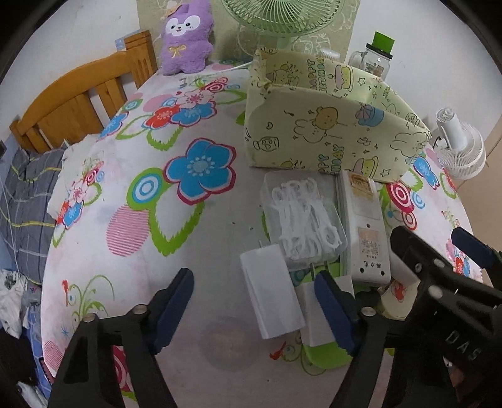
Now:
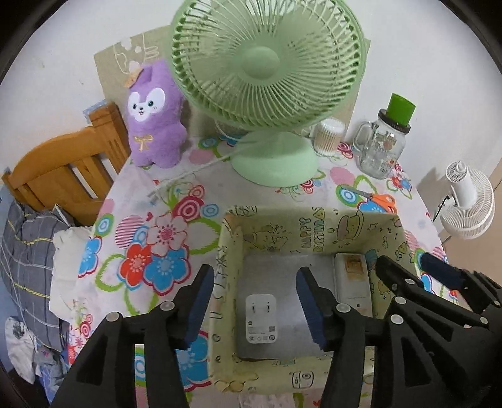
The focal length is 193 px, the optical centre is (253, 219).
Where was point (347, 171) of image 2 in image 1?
hidden
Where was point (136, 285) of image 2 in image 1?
[161, 126]
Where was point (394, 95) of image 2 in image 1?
[377, 33]
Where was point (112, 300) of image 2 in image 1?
[132, 142]
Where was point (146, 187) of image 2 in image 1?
[174, 82]
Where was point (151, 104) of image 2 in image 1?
[188, 24]
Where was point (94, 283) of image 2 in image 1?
[114, 138]
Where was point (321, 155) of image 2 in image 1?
hidden
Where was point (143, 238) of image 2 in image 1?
[172, 102]
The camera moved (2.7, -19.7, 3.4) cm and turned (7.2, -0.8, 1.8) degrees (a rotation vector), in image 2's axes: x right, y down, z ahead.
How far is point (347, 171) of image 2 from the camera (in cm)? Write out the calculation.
In image 1: hidden, so can't triangulate
Depth: about 36.2 cm
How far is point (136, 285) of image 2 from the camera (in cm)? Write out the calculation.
In image 1: (161, 126)
Lens distortion: too large to triangulate
Depth: about 22.5 cm
